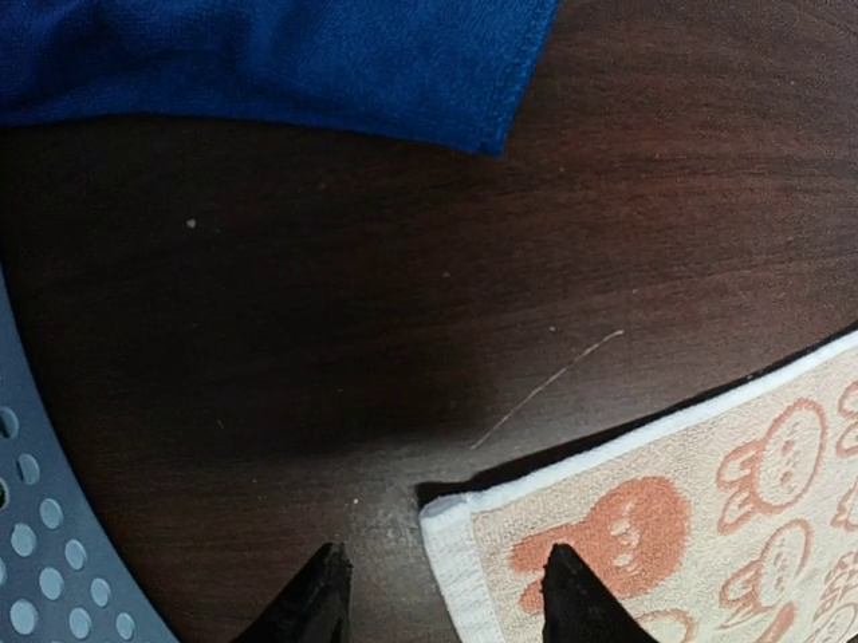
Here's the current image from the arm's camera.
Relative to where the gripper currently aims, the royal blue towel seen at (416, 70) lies 7 millimeters to the left and 105 millimeters up.
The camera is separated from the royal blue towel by 93 millimeters.
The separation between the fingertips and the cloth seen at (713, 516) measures 112 millimeters.
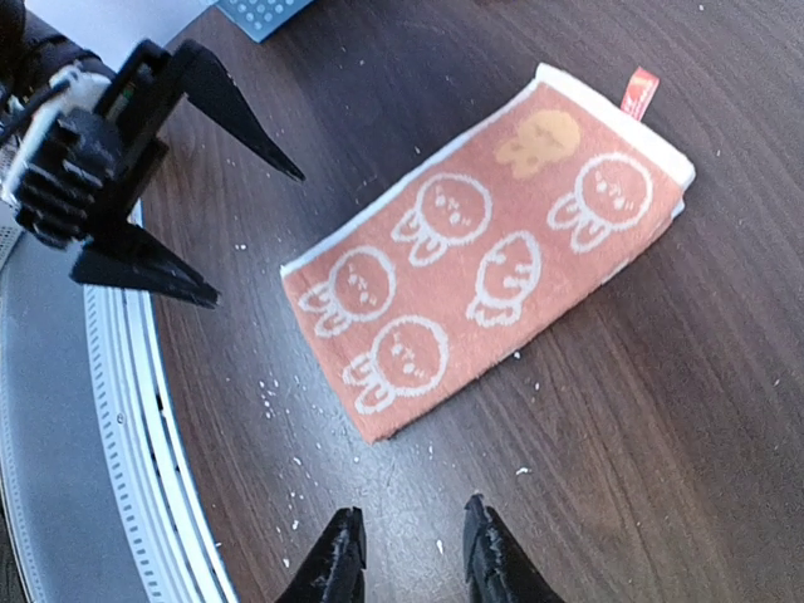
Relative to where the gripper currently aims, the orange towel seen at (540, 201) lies 76 millimeters to the right and 44 millimeters up.
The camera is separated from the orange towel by 239 millimeters.
